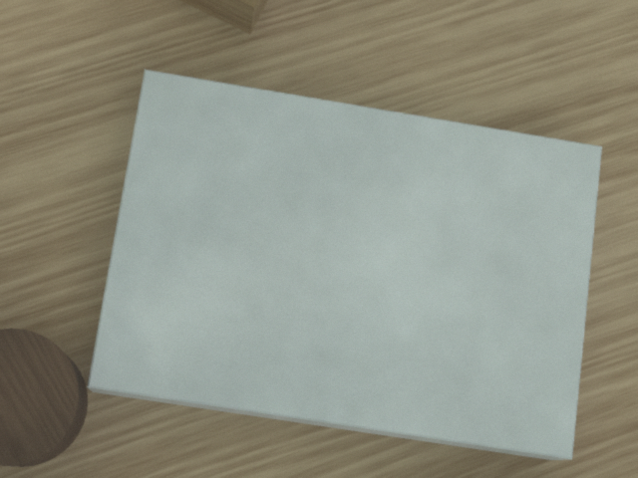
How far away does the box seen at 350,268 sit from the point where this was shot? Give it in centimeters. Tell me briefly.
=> Maybe 52.5 centimetres.
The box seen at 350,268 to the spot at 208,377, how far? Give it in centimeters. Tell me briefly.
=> ~7.8 centimetres
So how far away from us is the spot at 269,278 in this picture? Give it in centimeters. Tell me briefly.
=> Looks like 52.1 centimetres.
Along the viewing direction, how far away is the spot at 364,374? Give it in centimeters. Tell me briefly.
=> 51.7 centimetres, roughly.
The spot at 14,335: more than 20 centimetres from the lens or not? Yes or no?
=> yes
